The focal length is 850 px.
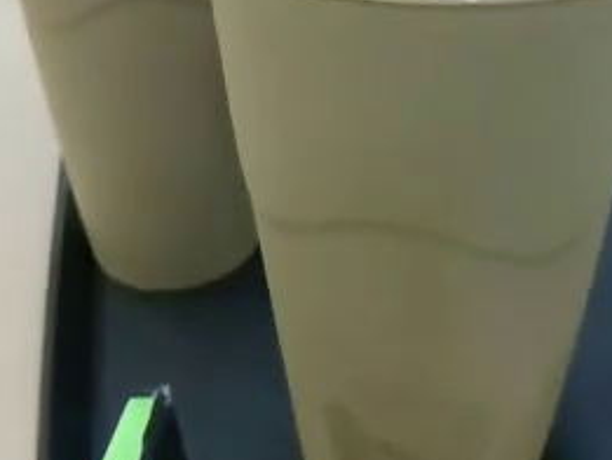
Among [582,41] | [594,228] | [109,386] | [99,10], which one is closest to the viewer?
[582,41]

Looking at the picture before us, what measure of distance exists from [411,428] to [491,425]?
1.8 cm

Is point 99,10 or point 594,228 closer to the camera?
point 594,228

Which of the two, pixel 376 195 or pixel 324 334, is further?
pixel 324 334

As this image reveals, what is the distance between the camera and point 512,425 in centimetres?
18.4

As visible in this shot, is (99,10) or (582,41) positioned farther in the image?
(99,10)

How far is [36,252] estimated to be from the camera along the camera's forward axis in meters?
0.329

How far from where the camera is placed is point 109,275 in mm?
308

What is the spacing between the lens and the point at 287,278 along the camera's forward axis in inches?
6.63

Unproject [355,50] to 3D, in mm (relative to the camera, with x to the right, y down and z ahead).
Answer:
(7, -26, 121)

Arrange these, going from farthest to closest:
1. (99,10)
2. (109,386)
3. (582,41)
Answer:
(109,386)
(99,10)
(582,41)

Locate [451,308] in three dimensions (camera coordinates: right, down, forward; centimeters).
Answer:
(2.6, 1.4, 15.2)

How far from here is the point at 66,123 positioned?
0.862 ft

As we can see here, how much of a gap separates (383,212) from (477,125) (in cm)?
2.3

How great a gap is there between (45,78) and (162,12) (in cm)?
5.2

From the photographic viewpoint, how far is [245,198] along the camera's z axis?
0.297 m

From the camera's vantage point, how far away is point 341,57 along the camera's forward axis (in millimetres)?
123

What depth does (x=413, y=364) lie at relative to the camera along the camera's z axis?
164 mm

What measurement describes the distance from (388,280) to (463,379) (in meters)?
0.031

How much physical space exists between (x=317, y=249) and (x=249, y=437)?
0.383 feet

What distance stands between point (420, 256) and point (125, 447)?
2.28 inches

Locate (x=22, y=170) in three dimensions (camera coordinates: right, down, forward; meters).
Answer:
(-0.129, -0.025, 0.376)

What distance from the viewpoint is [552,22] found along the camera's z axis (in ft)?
0.383
